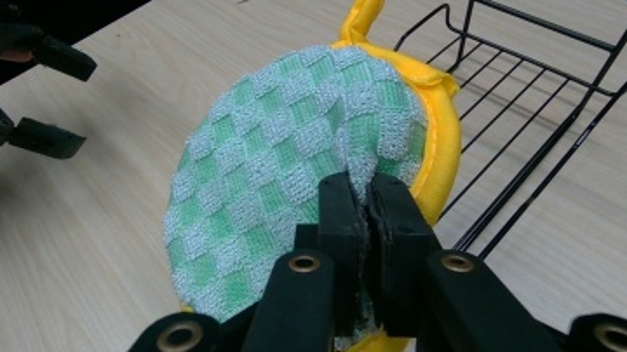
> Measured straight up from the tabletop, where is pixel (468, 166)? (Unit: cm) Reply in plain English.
Measured up from the tabletop, pixel (468, 166) is at 0.0 cm.
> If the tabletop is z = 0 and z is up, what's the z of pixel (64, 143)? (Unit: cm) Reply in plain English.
Measured up from the tabletop, pixel (64, 143) is at 6.1 cm.
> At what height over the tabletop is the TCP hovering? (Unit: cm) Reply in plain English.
To bring its tips level with the tabletop, the hand must descend 13.9 cm.
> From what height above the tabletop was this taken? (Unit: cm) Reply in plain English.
The camera is 23.5 cm above the tabletop.
